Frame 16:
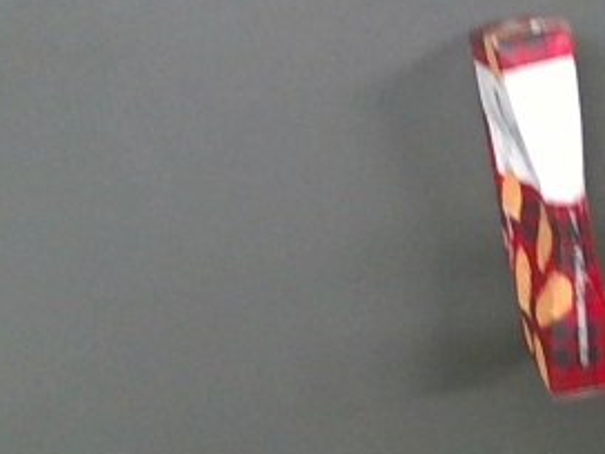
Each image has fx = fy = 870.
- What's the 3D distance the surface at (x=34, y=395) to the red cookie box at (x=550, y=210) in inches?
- Between the surface at (x=34, y=395) and the red cookie box at (x=550, y=210), the distance is 15.2 inches.
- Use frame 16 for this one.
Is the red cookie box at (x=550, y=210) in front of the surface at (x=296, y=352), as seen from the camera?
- yes
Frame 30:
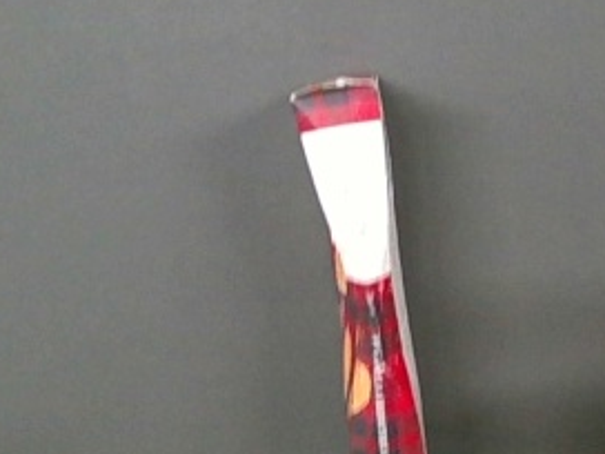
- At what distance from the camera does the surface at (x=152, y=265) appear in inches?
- The range from the camera to the surface at (x=152, y=265) is 21.0 inches.
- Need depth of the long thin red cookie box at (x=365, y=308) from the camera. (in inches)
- The estimated depth of the long thin red cookie box at (x=365, y=308) from the camera is 16.1 inches.
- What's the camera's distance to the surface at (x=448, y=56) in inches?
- The camera is separated from the surface at (x=448, y=56) by 19.2 inches.
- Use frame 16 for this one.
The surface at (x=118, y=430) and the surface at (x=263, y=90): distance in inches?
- A string stretched from the surface at (x=118, y=430) to the surface at (x=263, y=90) would measure 10.5 inches.
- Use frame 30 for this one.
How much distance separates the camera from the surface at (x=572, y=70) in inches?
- The z-distance from the camera to the surface at (x=572, y=70) is 18.9 inches.
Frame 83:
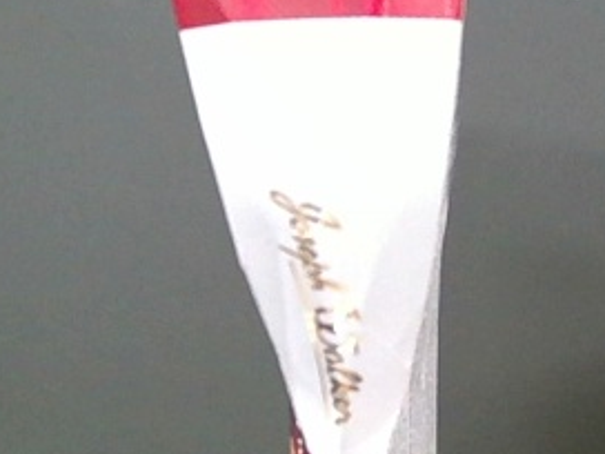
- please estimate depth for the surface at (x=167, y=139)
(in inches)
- The camera is separated from the surface at (x=167, y=139) by 24.8 inches.
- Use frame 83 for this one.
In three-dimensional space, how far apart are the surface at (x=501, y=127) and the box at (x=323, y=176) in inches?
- As the crow flies, the surface at (x=501, y=127) to the box at (x=323, y=176) is 19.3 inches.
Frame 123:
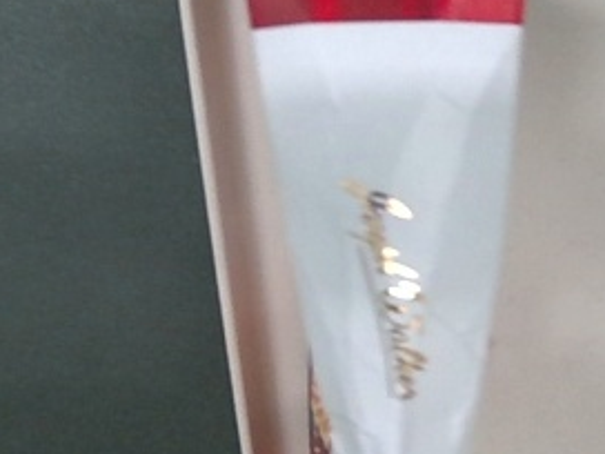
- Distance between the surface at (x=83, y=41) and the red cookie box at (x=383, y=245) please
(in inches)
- The distance of the surface at (x=83, y=41) from the red cookie box at (x=383, y=245) is about 5.6 inches.
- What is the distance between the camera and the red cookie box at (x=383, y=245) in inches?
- The z-distance from the camera to the red cookie box at (x=383, y=245) is 4.7 inches.
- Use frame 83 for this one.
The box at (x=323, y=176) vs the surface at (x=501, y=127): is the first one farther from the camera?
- no
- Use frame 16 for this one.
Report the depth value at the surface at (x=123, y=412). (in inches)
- Looking through the camera, the surface at (x=123, y=412) is about 24.7 inches away.
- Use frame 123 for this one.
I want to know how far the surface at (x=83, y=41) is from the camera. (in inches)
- The surface at (x=83, y=41) lies at roughly 9.1 inches from the camera.
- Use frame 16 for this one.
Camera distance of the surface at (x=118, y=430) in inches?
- The picture puts the surface at (x=118, y=430) at a depth of 24.9 inches.
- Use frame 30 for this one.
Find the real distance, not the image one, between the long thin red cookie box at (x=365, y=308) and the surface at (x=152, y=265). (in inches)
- The vector from the long thin red cookie box at (x=365, y=308) to the surface at (x=152, y=265) has a length of 6.8 inches.
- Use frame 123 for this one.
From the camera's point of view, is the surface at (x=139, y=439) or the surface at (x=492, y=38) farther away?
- Comparing how far the surface at (x=492, y=38) and the surface at (x=139, y=439) are from the camera, the farther is the surface at (x=139, y=439).
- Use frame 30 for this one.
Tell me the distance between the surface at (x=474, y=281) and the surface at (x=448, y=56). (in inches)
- The segment joining the surface at (x=474, y=281) and the surface at (x=448, y=56) has a length of 5.3 inches.
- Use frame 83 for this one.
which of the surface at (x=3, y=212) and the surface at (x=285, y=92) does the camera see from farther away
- Comparing the surface at (x=285, y=92) and the surface at (x=3, y=212), the more distant object is the surface at (x=3, y=212).
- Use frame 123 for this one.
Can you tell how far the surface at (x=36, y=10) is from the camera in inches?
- In camera coordinates, the surface at (x=36, y=10) has a depth of 9.1 inches.
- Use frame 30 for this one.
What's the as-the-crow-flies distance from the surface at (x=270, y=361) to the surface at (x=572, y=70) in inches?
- A straight line from the surface at (x=270, y=361) to the surface at (x=572, y=70) would be 9.9 inches long.
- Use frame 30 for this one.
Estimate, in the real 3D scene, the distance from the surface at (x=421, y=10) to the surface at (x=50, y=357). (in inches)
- Going straight from the surface at (x=421, y=10) to the surface at (x=50, y=357) covers 12.1 inches.
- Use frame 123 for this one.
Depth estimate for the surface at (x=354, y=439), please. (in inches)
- The z-distance from the camera to the surface at (x=354, y=439) is 4.9 inches.
